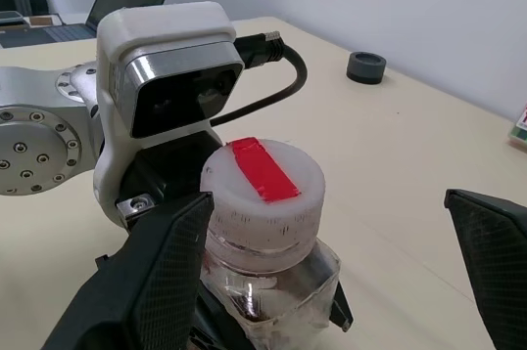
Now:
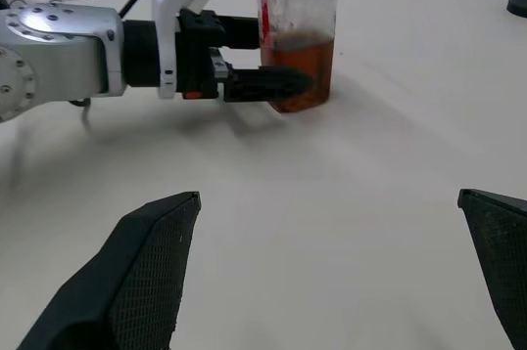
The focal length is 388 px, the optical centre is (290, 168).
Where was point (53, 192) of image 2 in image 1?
out of view
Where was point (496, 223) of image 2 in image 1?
on the gripper
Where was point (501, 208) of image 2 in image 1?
on the gripper
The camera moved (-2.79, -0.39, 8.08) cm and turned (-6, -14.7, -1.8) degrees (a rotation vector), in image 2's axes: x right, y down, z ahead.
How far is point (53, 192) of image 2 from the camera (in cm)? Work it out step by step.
Same point in image 1: out of view, so can't triangulate
Depth by eye: about 28.3 cm
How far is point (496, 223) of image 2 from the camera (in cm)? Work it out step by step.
Same point in image 1: it moves with the camera, so can't triangulate
Depth by eye: about 8.7 cm
